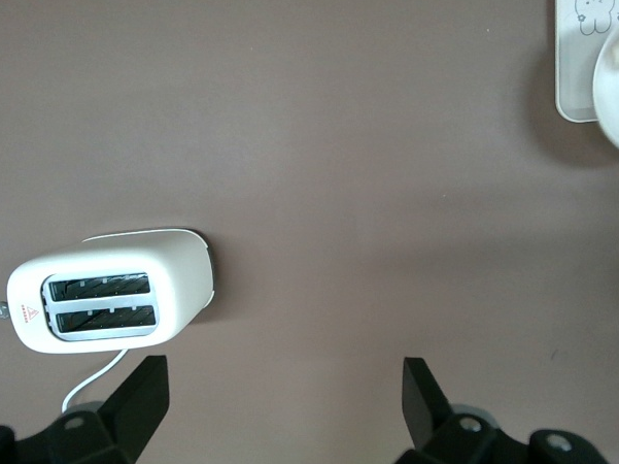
Give the depth of the plate at (x=618, y=76) relative to the camera.
roughly 56.8 centimeters
Looking at this photo, what's the depth of the tray at (x=580, y=51)?
roughly 56.7 centimeters
Looking at this photo, would you say point (x=116, y=365) is nearer to the camera than the toaster at (x=106, y=298)?
no
What is the depth value of point (x=589, y=143)?
roughly 58.8 centimeters
